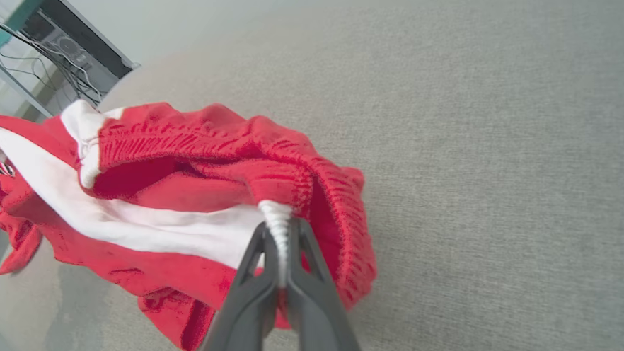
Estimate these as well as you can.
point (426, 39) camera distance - 28.6 centimeters.
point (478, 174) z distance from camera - 20.2 centimeters.
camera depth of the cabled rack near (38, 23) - 143.1 centimeters.
